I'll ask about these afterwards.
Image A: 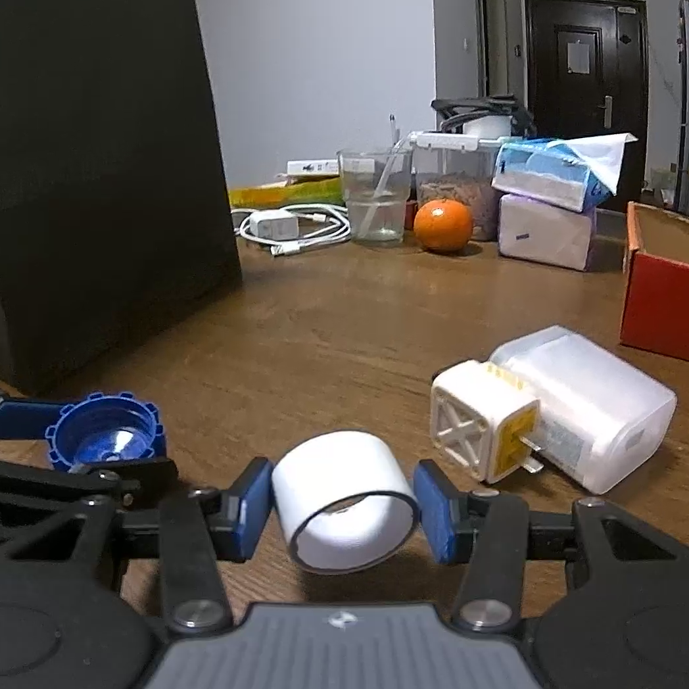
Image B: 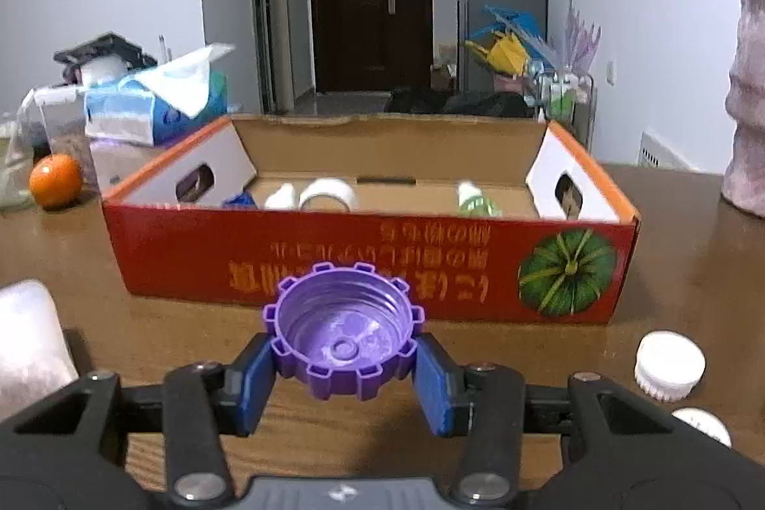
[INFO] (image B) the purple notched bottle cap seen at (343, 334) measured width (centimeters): 4.5
